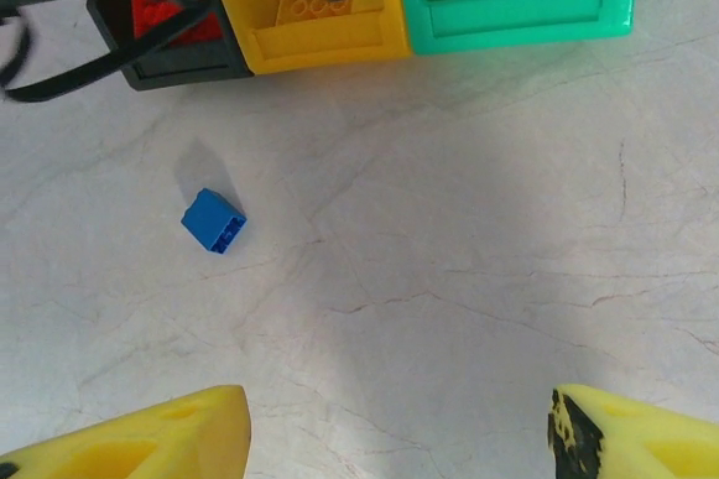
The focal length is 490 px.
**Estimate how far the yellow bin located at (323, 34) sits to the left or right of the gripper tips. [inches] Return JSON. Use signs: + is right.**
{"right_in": -1.8}

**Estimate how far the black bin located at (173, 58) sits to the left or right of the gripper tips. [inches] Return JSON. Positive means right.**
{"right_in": -6.5}

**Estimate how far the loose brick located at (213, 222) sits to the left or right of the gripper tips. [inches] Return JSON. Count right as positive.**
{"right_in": -5.0}

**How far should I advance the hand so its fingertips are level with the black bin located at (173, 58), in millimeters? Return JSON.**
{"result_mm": 312}

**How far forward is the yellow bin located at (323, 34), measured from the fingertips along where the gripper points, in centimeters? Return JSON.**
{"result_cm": 26.2}

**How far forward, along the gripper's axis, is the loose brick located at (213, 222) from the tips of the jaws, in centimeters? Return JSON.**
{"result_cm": 24.0}

